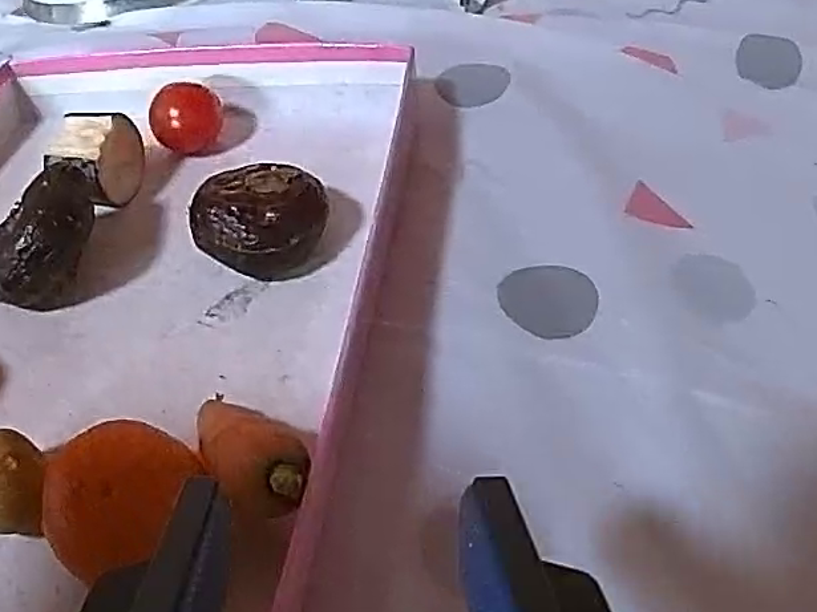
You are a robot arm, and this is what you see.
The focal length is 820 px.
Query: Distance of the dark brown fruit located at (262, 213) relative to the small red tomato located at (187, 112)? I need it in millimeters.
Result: Estimated: 79 mm.
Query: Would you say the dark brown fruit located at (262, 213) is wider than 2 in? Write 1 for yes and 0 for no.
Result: 0
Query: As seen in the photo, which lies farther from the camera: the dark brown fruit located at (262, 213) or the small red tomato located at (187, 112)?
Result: The small red tomato is deeper.
